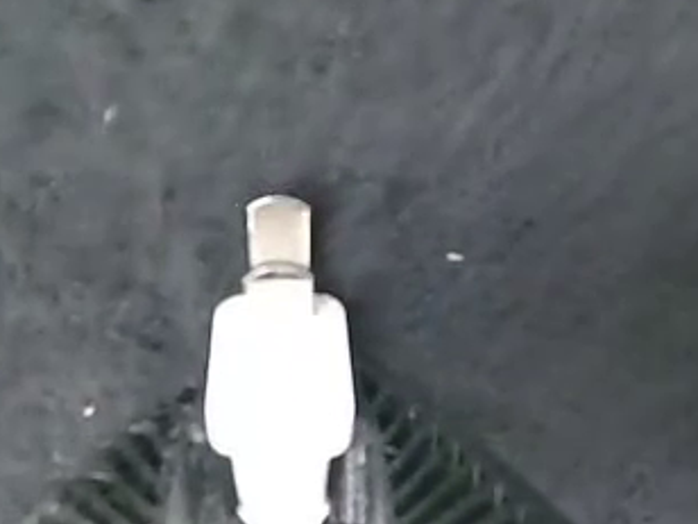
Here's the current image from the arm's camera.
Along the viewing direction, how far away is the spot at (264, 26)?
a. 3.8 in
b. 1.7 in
a
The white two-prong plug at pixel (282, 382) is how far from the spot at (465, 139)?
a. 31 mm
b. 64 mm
a
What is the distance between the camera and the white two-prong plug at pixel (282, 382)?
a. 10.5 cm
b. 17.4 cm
a
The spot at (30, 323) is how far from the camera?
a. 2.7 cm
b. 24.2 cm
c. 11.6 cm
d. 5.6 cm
c
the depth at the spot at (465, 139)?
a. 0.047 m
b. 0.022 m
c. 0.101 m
c
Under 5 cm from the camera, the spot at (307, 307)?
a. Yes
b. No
b
